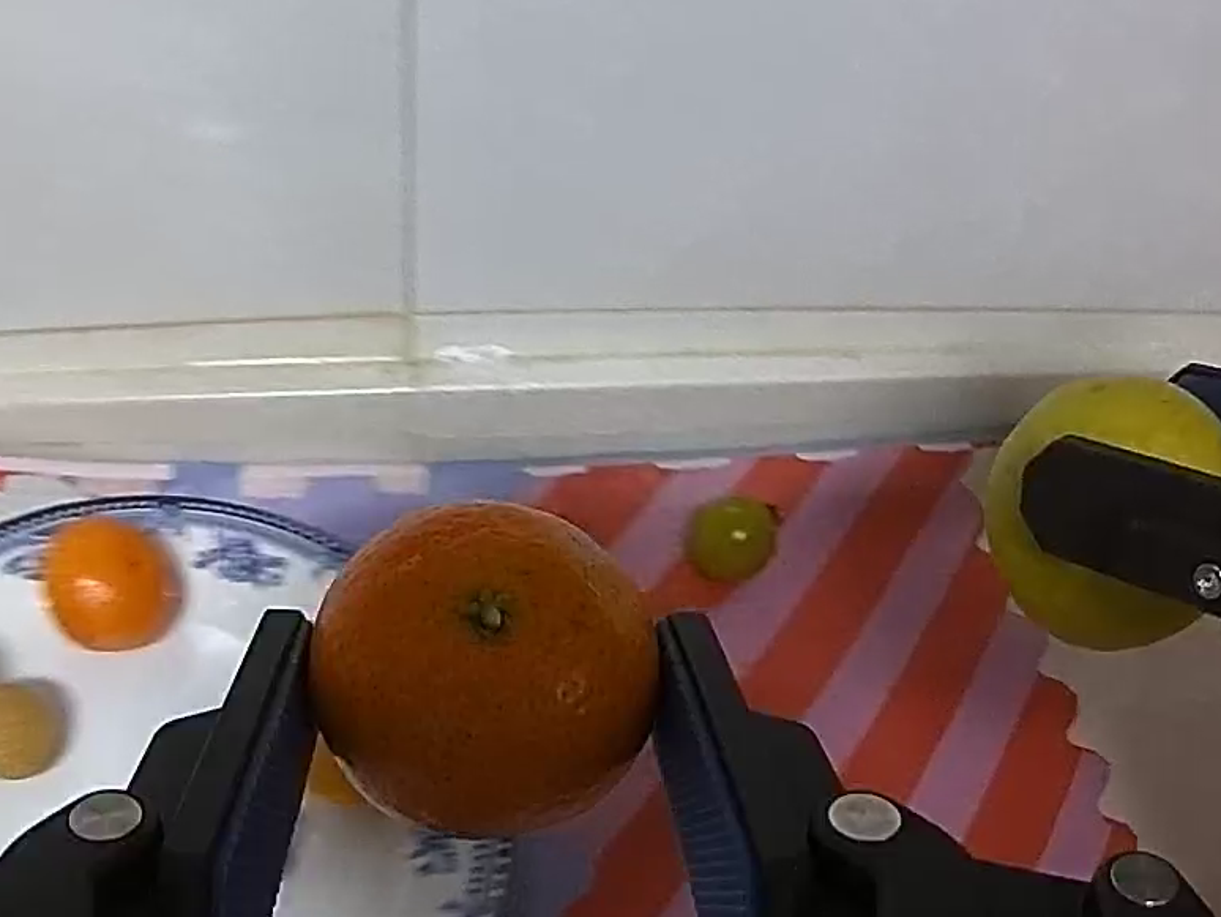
(1) Distance between the tangerine located at (480, 644) and the blue-and-white plate located at (384, 916) please
Tell me briefly.
Solution: Close to 16.3 cm.
(2) depth from camera for the tangerine located at (480, 644)
Tell me briefly.
Solution: The tangerine located at (480, 644) sits about 9.7 cm away.
(3) If I'm looking through this camera, how far away is the blue-and-white plate? Tell me briefly.
Solution: Estimated at 21.8 cm.
(4) How wide is the tangerine located at (480, 644) where the fingers would close on it? Tell me briefly.
Solution: Just about 3.9 cm.
